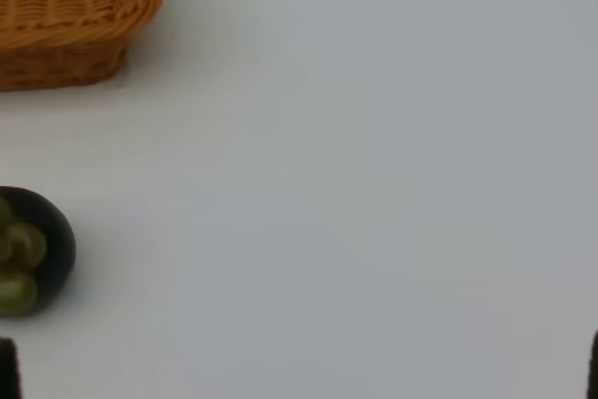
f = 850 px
**Question:** Left or right of the claw is the mangosteen @ 6,253?
**Answer:** left

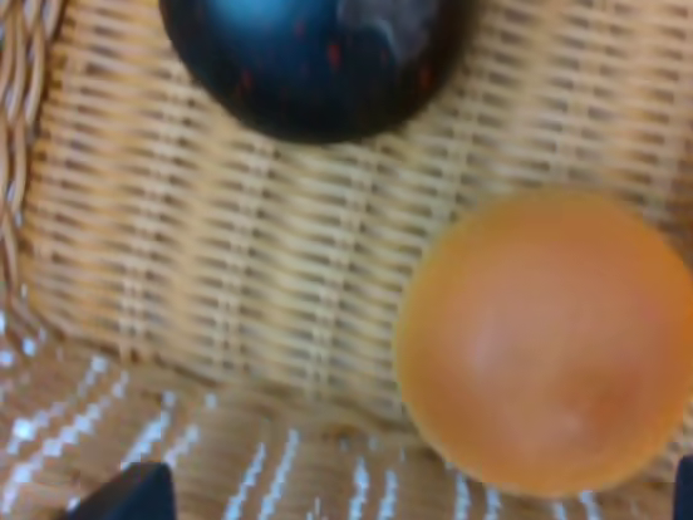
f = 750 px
**Question:** Left or right of the claw is the red-orange peach?
**Answer:** right

